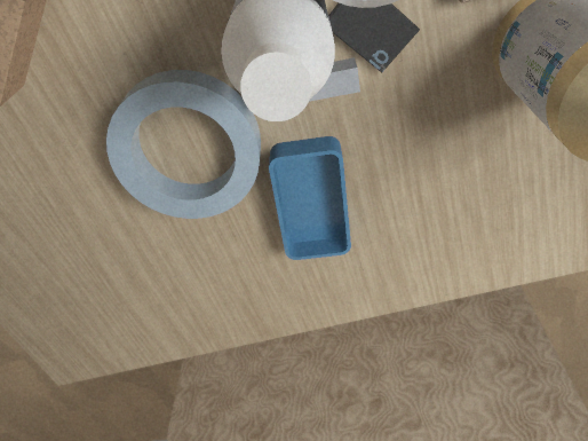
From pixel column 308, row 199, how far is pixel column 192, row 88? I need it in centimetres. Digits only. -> 13.2
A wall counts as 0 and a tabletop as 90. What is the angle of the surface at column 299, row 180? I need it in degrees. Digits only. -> 90
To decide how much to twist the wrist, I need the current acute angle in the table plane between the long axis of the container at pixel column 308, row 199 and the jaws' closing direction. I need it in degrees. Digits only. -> 81
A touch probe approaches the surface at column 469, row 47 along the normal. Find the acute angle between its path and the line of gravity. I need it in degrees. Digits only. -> 0
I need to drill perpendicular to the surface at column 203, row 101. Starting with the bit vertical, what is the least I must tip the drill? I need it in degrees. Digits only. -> 0
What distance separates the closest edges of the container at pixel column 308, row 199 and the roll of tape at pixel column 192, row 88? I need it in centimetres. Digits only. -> 0.8
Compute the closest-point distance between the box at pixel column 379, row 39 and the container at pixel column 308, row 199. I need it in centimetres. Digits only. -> 5.9
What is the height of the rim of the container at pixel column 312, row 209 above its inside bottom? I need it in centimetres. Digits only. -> 2.0
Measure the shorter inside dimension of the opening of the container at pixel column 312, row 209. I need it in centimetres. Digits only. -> 4.9
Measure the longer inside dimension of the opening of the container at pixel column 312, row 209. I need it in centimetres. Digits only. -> 9.2
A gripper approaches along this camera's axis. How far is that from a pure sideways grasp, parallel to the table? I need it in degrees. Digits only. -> 55
